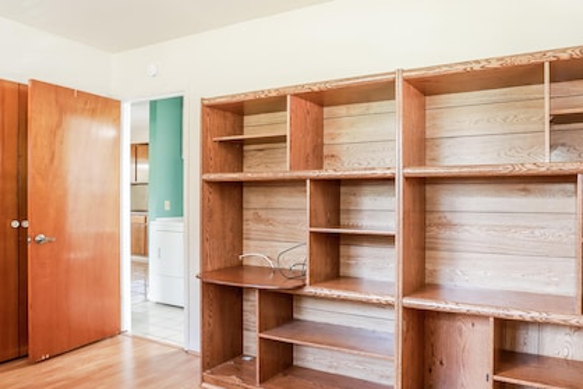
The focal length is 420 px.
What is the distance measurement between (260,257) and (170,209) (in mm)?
2437

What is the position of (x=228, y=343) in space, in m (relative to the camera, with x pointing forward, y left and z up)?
(3.03, 0.44, -1.07)

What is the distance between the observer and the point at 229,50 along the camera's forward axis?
10.9 feet

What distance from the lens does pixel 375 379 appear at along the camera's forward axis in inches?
103

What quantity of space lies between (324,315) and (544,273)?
137cm

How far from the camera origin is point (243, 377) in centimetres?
274

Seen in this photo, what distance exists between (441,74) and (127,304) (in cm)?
345

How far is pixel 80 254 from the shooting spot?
11.9 feet

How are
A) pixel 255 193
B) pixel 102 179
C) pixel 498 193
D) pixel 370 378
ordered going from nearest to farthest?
1. pixel 498 193
2. pixel 370 378
3. pixel 255 193
4. pixel 102 179

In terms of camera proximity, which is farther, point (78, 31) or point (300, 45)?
point (78, 31)

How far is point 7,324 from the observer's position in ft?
11.1

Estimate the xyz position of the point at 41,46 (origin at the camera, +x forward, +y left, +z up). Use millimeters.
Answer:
(3608, 1993, 1180)

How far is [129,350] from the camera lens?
3578 millimetres

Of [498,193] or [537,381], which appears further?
[498,193]

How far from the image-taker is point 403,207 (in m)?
2.14

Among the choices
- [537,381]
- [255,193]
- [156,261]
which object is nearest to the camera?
[537,381]

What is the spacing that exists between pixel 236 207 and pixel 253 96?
0.84 m

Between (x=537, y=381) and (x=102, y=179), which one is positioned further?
(x=102, y=179)

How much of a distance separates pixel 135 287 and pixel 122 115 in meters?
2.76

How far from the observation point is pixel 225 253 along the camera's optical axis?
9.93ft

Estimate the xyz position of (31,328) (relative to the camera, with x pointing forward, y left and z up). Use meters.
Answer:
(3.26, 1.91, -1.00)

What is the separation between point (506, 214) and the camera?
218cm

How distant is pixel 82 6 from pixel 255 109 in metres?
1.39
